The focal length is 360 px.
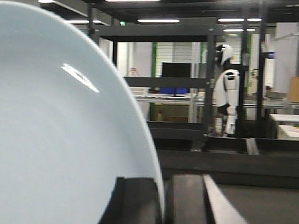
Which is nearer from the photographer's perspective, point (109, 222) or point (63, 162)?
point (109, 222)

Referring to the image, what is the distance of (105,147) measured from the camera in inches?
5.97

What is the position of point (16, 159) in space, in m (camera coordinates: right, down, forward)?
(-0.059, 0.021, 0.163)

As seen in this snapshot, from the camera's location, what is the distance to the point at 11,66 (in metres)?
0.168

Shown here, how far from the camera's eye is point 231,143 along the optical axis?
4.760 ft

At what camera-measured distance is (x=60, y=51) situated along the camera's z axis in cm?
15.5

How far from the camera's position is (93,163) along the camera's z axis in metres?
0.153

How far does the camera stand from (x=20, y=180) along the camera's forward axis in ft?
0.528

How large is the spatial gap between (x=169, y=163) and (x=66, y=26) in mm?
1015

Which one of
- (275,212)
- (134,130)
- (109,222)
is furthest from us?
(275,212)

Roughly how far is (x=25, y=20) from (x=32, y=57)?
0.056ft

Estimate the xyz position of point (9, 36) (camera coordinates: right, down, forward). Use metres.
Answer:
(-0.062, -0.034, 0.163)

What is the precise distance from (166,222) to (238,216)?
0.018m

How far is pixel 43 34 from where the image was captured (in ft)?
0.508

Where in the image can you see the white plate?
(22, 158)

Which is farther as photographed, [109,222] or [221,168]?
[221,168]

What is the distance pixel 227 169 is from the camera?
3.557ft

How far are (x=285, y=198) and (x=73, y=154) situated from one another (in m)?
0.932
